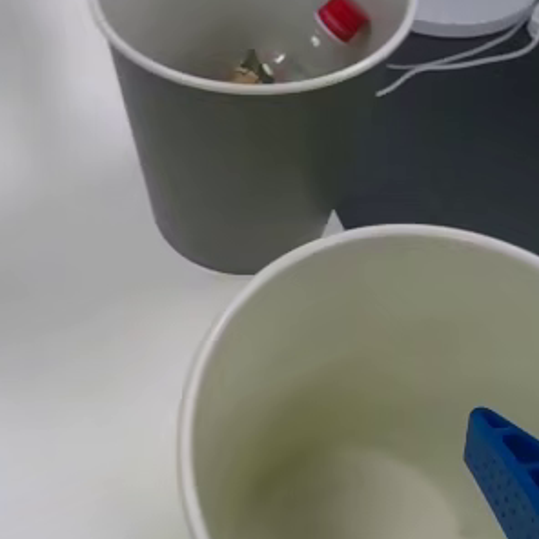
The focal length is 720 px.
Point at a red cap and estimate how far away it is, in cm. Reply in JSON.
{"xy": [339, 15], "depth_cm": 50.8}
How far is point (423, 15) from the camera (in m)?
1.930
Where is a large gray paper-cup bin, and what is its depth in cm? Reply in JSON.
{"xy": [175, 2], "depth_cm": 55.3}
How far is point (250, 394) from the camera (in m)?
0.379
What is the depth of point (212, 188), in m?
0.493
